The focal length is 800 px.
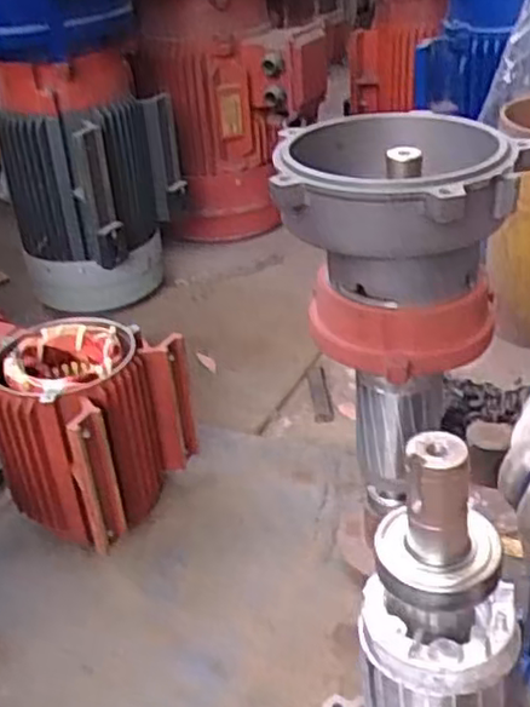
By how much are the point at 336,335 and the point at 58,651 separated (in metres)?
0.433

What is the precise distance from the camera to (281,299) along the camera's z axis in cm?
145.3

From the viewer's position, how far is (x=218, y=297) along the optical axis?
146.5cm

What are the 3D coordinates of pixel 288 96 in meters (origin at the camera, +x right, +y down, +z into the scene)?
(0.044, -0.482, 1.484)

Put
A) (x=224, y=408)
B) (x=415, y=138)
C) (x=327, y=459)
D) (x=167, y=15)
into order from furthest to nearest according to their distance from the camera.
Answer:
(x=167, y=15), (x=224, y=408), (x=327, y=459), (x=415, y=138)

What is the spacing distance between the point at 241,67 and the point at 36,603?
1.052 metres

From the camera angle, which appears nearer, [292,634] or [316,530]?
[292,634]

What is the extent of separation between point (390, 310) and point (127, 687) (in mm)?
435

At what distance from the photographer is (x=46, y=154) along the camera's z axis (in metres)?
1.268

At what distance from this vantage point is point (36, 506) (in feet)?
3.025

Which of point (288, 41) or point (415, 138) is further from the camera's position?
point (288, 41)

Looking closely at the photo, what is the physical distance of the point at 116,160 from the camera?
132.4cm

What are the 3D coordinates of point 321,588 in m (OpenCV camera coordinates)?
(0.060, 0.250, 0.861)

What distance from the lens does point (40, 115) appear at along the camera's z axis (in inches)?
49.36

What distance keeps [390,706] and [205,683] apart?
1.305 feet

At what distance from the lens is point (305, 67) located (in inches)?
60.16

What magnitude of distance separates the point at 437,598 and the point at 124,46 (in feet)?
3.821

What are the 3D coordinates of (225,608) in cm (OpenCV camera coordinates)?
(-4.1, 26.7, 84.7)

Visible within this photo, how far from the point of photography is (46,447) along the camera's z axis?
867 mm

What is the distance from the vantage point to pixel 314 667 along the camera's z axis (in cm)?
78.6

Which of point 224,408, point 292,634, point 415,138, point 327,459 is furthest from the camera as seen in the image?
point 224,408

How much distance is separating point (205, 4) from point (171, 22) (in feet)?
0.228
